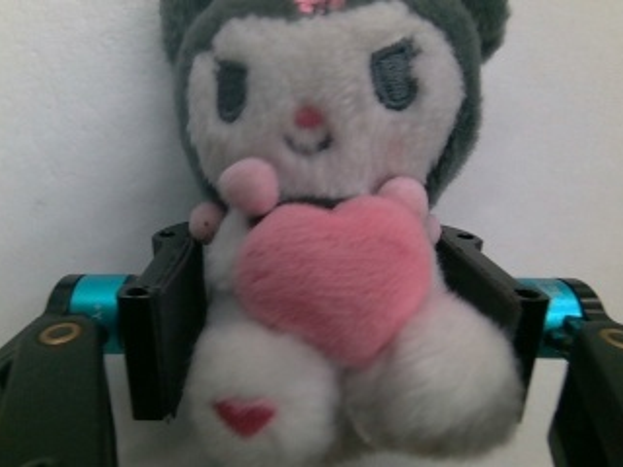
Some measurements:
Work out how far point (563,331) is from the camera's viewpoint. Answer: 8.1 cm
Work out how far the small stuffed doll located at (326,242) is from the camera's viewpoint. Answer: 6.6 cm
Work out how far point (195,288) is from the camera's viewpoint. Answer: 8.5 cm
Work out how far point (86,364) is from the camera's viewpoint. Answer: 5.8 cm
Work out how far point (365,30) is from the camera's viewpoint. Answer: 7.1 cm
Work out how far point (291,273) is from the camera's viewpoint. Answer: 6.5 cm
